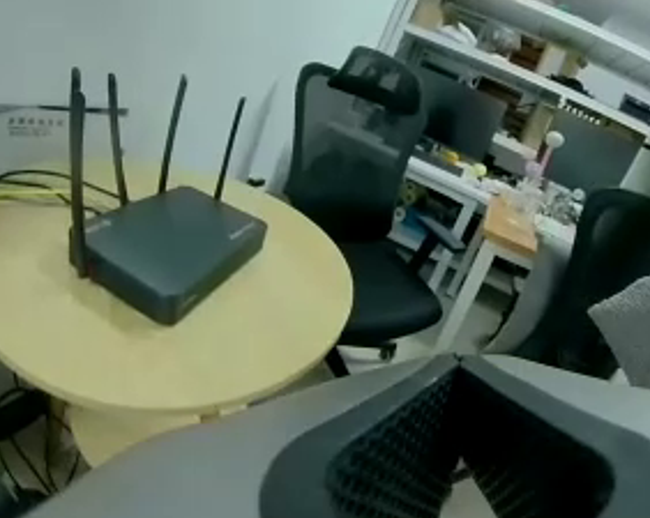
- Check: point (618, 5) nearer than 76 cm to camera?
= no
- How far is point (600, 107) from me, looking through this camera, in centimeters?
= 146.8
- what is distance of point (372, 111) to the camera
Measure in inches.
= 47.0
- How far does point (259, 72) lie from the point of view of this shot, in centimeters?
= 103.4
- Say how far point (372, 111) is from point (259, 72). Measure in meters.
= 0.417
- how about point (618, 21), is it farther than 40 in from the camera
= yes
